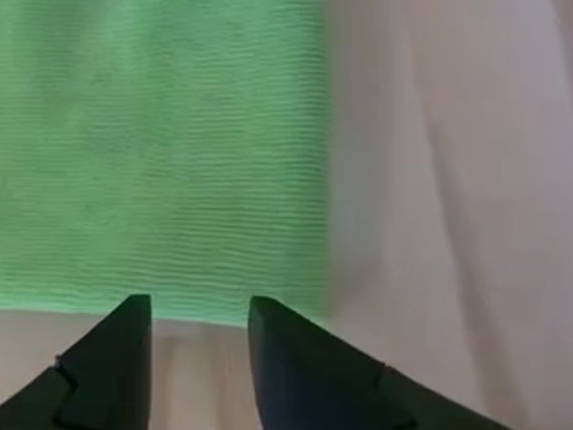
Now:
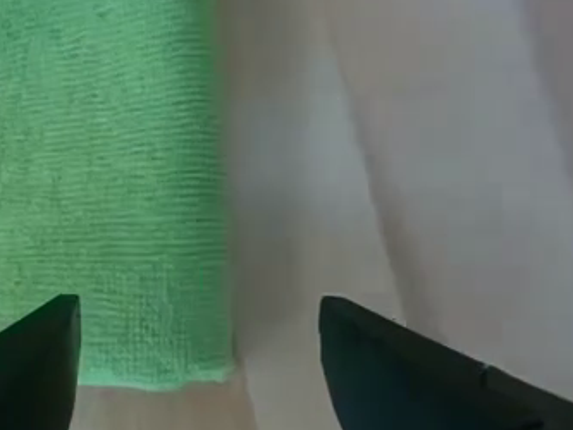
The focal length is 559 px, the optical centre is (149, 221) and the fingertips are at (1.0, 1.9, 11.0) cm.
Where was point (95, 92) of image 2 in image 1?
[230, 95]
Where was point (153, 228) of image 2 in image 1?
[276, 203]
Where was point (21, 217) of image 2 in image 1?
[162, 189]
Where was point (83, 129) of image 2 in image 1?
[218, 124]
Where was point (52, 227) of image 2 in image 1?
[189, 198]
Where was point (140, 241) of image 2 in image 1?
[264, 213]
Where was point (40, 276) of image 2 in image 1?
[179, 234]
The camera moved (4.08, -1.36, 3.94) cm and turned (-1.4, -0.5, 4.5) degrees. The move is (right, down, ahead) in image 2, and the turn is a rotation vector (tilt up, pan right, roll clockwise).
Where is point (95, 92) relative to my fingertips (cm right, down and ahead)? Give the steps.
Match in image 1: (230, 95)
Lens distortion: small
Without the rotation = (230, 95) rotated by (1.4, 0.5, -4.5) degrees = (225, 74)
Parallax in x = 225 - 95 = 130 px
Pixels from centre = 225 - 149 = 76 px
Depth = (focal length * move right - pixels from centre * move ahead) / parallax = (559 * 4.08 - 76 * 3.94) / 130 = (2280.72 - 299.44) / 130 = 1981.28 / 130 = 15.2 cm
Right of the camera = (x - centre x) * depth / focal length = (95 - 149) * 15.2 / 559 = -1.5 cm
Down from the camera = (y - centre y) * depth / focal length = (92 - 221) * 15.2 / 559 = -3.5 cm
Offset = (right, down, depth) - fingertips = (-1.5, -3.5, 15.2) - (1.0, 1.9, 11.0) = (-2.5, -5.4, 4.2) cm
Between the fingers? no
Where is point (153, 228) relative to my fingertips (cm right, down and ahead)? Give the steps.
Match in image 1: (276, 203)
Lens distortion: small
Without the rotation = (276, 203) rotated by (1.4, 0.5, -4.5) degrees = (279, 179)
Parallax in x = 279 - 153 = 126 px
Pixels from centre = 279 - 149 = 130 px
Depth = (focal length * move right - pixels from centre * move ahead) / parallax = (559 * 4.08 - 130 * 3.94) / 126 = (2280.72 - 512.2) / 126 = 1768.52 / 126 = 14.0 cm
Right of the camera = (x - centre x) * depth / focal length = (153 - 149) * 14.0 / 559 = 0.1 cm
Down from the camera = (y - centre y) * depth / focal length = (228 - 221) * 14.0 / 559 = 0.2 cm
Offset = (right, down, depth) - fingertips = (0.1, 0.2, 14.0) - (1.0, 1.9, 11.0) = (-0.9, -1.7, 3.0) cm
Between the fingers? no
